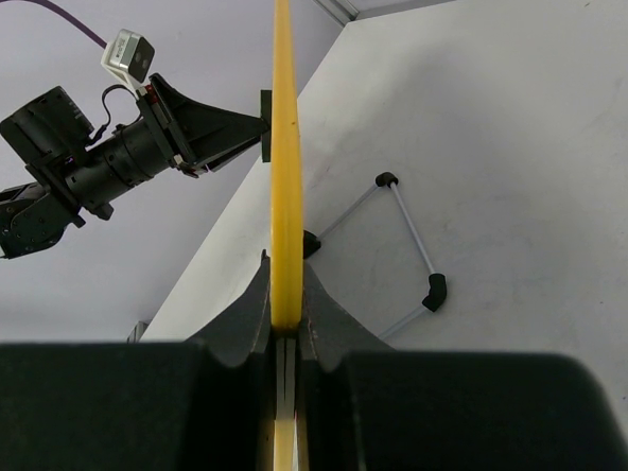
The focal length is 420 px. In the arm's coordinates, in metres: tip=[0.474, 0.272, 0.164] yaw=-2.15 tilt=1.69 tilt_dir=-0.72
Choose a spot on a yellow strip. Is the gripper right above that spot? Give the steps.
Yellow strip: pixel (286, 185)
Going straight down, the gripper lands at: (509, 398)
Error right in the picture ≈ 0.041 m (as if seen from straight overhead; perspective puts the point's pixel left of the landing spot)
Error up in the picture ≈ -0.023 m (as if seen from straight overhead; perspective puts the point's pixel above the landing spot)
Picture right, in the arm's axes = (cos(yaw), sin(yaw)) = (cos(-2.15), sin(-2.15)) = (-0.547, -0.837)
Picture up, in the arm's axes = (-sin(yaw), cos(yaw)) = (0.837, -0.547)
Move = error right × picture right + error up × picture up = 0.041 × (-0.547, -0.837) + (-0.023) × (0.837, -0.547) = (-0.042, -0.022) m
Goal = tip + move = (0.474, 0.272) + (-0.042, -0.022) = (0.432, 0.250) m
Distance to move = √((-0.042)² + (-0.022)²) = 0.047 m
Lined up (within 0.02 m)? 0.047 ≥ 0.02, so no
